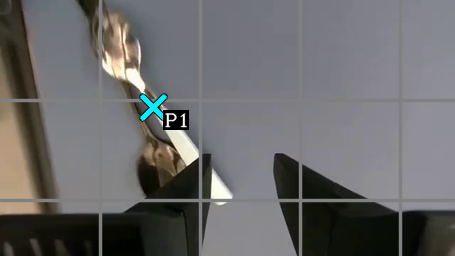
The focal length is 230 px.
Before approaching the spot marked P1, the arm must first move 0.061 m left and 0.013 m up.
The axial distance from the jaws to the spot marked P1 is 0.059 m.
